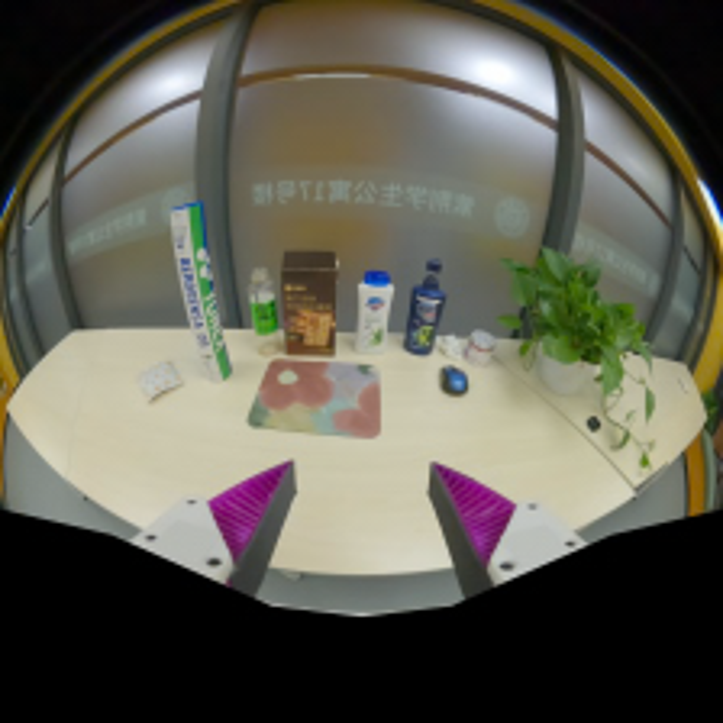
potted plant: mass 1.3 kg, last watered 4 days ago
Please identify which of the brown box @ column 311, row 305 and the pale table @ column 388, row 469 is nearest the camera. Answer in JSON.
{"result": "pale table"}
Which object lies further away from the lens, the tall green-and-white box @ column 195, row 292 or the colourful mouse mat @ column 317, row 398? Answer in JSON.
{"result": "colourful mouse mat"}
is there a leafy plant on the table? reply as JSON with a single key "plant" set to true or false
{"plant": true}
How far is the green bottle @ column 266, row 311 from me, looking through this camera? [centimetres] Roughly is fine. Answer in JSON.
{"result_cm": 60}
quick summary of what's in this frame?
A fisheye view of a pale desk with bottles, boxes, a floral mat, a computer mouse and a potted plant in front of frosted glass, with two gripper fingers at the bottom.
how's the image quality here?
It's evenly lit but a bit soft and low-res, with strong fisheye distortion and black borders.
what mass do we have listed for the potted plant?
The potted plant is listed at 1.3 kg.
